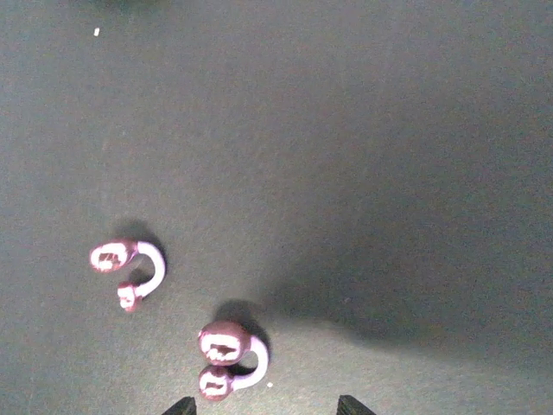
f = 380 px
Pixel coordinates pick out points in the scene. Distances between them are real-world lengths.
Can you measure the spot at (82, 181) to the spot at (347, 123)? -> 4.5 inches
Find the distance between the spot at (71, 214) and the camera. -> 6.2 inches
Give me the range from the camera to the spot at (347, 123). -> 5.6 inches
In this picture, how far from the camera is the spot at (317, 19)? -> 5.7 inches
